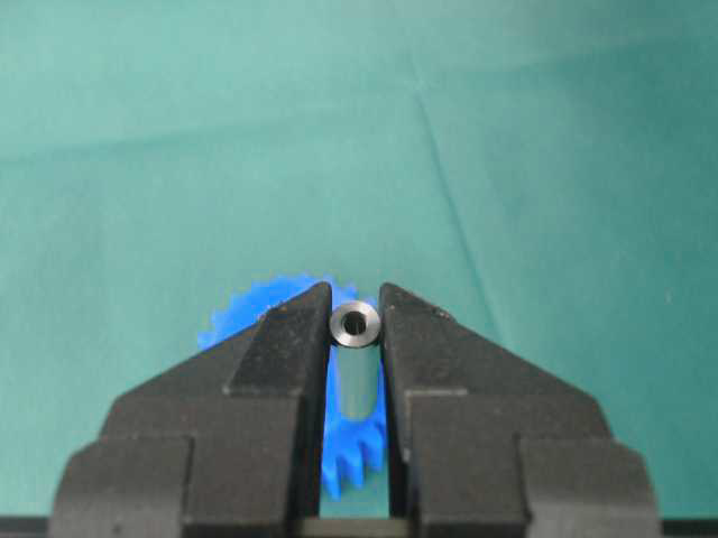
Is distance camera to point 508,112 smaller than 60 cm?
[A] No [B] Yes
[B]
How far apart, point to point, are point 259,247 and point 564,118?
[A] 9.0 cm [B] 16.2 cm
[B]
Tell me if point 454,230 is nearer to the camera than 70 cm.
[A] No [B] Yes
[B]
